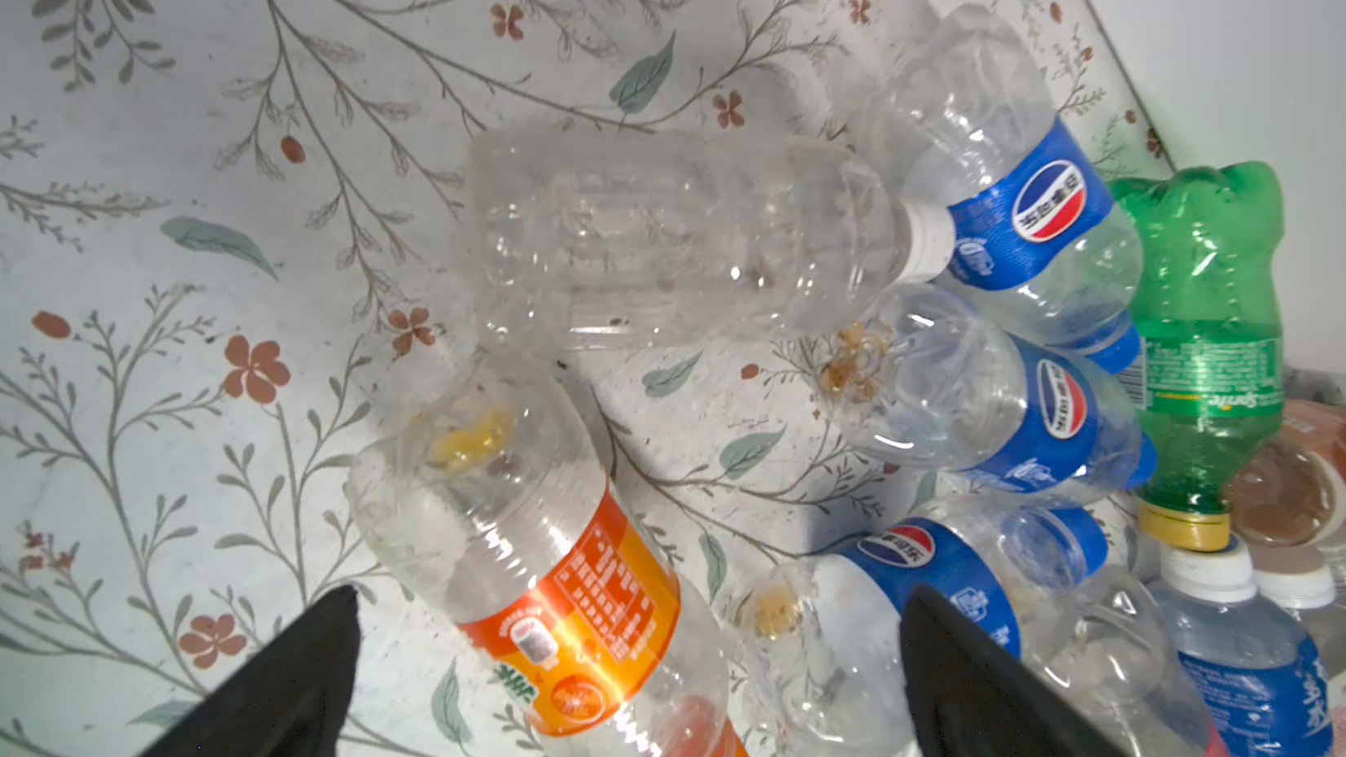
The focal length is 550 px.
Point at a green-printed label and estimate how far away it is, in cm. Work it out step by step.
Location: (1220, 379)
Endpoints: (1210, 341), (1211, 415)
Size in pixels = √((1211 - 1210)² + (415 - 341)²) = 74 px
Actual size ≈ 2.9 cm
Distance from the camera = focal length · actual size / size in pixels = 550 · 2.9 / 74 = 21.6 cm
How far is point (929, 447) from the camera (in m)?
0.18
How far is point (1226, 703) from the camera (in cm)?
24.4
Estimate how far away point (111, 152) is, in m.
0.16
